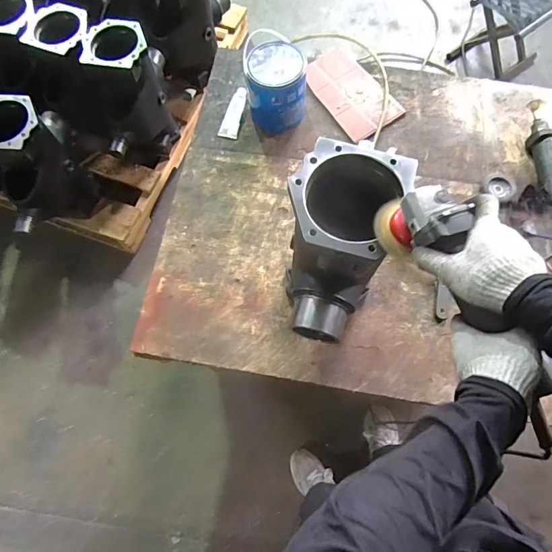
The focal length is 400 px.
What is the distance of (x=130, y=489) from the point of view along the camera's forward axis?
1264mm

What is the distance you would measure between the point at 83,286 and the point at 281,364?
91.3cm

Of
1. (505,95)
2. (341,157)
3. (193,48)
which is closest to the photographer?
(341,157)

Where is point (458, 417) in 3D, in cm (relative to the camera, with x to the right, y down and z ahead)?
(15.8, 12.2, 34.9)

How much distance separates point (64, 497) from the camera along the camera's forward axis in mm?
1237

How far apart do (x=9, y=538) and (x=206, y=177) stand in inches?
46.97

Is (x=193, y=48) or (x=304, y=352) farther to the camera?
(x=193, y=48)

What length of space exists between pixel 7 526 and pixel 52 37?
1.402 metres

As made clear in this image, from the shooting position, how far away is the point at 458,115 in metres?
1.102

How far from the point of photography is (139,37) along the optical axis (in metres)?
1.141

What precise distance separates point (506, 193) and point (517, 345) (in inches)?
30.76

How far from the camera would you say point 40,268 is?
142.4 cm

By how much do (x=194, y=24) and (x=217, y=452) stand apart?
55.24 inches

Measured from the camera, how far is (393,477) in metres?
0.330

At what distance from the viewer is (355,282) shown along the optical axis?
0.684m

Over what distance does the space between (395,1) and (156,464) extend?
216.2 centimetres

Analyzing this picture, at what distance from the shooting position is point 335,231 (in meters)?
0.608

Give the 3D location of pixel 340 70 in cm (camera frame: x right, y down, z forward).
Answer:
(18.1, -58.0, 113.8)

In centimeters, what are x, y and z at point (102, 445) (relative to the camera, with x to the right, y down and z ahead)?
(-56.1, 55.0, 130.7)

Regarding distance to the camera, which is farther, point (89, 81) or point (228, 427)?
point (228, 427)

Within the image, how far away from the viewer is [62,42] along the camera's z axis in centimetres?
111.6

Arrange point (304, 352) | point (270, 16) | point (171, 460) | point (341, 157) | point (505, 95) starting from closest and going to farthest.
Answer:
point (341, 157)
point (304, 352)
point (505, 95)
point (171, 460)
point (270, 16)

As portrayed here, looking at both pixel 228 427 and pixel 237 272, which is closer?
pixel 237 272
